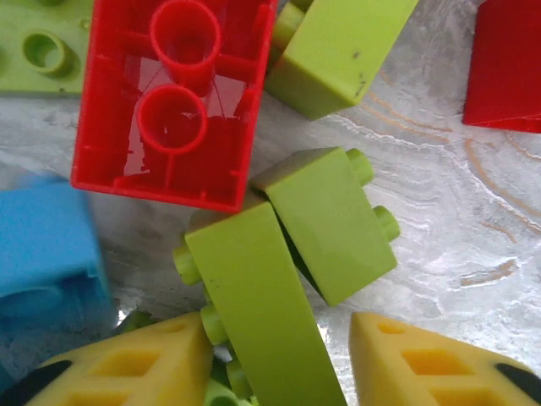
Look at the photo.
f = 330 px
Give the depth of the spot at pixel (19, 223) relative to the camera.
79 mm
how far the spot at pixel (489, 70) from the spot at pixel (201, 263)
102 mm
I want to know how far the spot at pixel (201, 263) is from the camera.
68 mm
How far does the spot at pixel (453, 147) lie from the point of view of this shot?
111 mm
Compute the depth of the spot at pixel (474, 147) in camera coordinates.
113 mm
What's the depth of the spot at pixel (489, 70) in this frame?
101 mm
